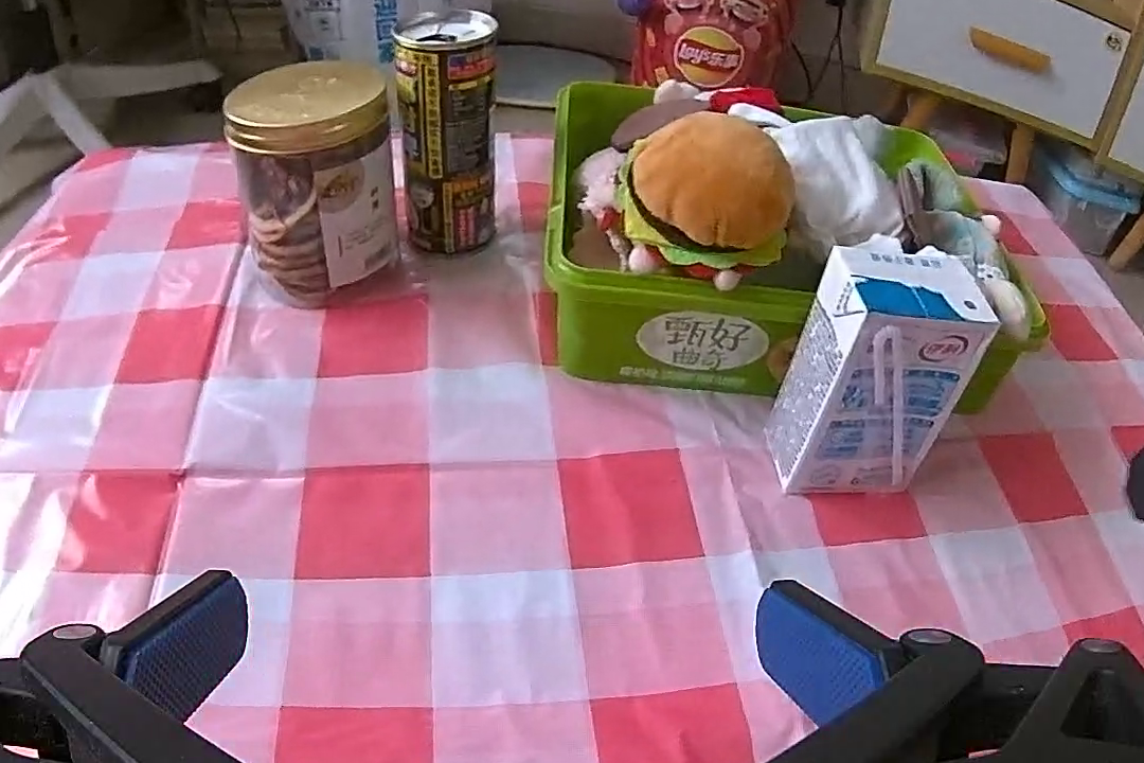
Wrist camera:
Question: Which way would you flick the gold-lidded cookie jar, right or left from the camera's view, to widen its gap to the plush burger?
Answer: Left

Question: If the image were rotated by four quarter turns, would the gold-lidded cookie jar sit on the left or right?
Answer: Left

